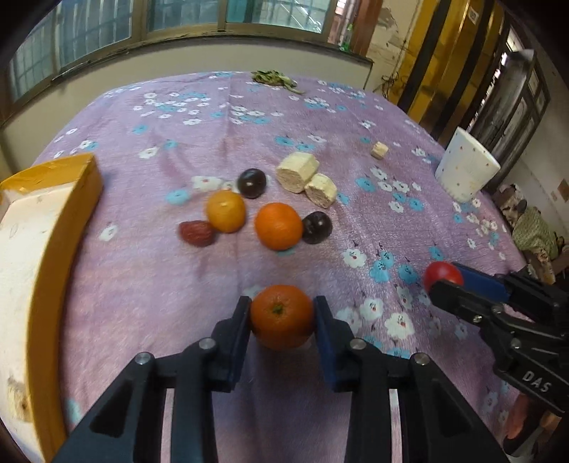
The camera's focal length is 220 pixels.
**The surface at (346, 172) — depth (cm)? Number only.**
24.0

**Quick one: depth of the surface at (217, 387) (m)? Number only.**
0.064

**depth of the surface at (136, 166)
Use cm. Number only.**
19.6

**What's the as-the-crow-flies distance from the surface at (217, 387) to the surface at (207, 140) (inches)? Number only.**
10.0

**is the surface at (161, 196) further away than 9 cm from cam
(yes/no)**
yes

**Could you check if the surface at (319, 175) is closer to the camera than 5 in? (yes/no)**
no

